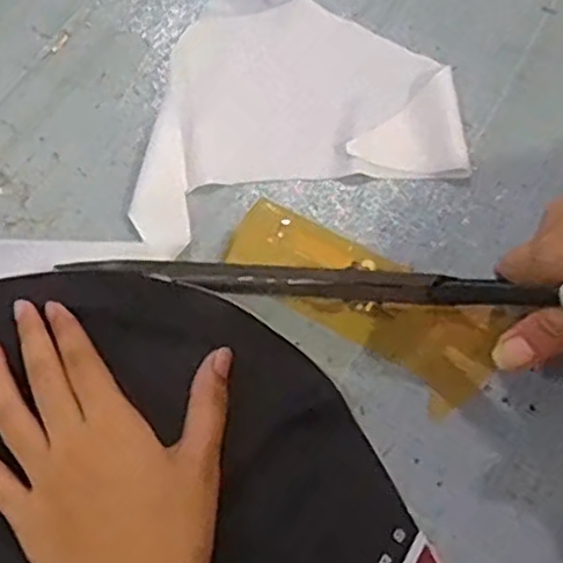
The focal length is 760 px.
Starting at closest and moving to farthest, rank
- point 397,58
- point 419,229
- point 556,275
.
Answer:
point 556,275 → point 419,229 → point 397,58

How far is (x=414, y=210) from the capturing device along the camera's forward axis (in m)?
0.407

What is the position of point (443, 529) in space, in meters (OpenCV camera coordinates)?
(0.067, 0.105, 0.342)

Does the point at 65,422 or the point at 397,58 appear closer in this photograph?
the point at 65,422

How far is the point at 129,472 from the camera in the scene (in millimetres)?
315

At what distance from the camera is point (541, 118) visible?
1.425 feet

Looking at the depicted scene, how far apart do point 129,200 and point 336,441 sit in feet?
0.532

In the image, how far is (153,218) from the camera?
39.2cm

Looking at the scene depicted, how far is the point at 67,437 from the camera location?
0.323m

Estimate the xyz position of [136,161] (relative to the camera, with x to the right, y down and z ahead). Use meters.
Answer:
(-0.080, -0.066, 0.411)

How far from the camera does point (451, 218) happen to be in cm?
40.6

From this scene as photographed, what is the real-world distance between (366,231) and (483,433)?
11.3 cm

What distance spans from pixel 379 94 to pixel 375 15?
0.211 ft

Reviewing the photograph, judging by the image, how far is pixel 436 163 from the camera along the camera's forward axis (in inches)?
16.33

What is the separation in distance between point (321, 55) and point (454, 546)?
0.273 meters

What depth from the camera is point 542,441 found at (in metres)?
0.358

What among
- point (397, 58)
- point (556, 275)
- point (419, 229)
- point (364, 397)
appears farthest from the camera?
point (397, 58)

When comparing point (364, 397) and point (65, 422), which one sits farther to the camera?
point (364, 397)

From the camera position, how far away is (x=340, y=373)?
14.55 inches

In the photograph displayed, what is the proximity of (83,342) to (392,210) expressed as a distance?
0.564ft

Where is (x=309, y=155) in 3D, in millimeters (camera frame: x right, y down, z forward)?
(15, -70, 419)

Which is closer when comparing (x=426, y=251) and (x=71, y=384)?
(x=71, y=384)

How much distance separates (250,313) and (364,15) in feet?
0.691
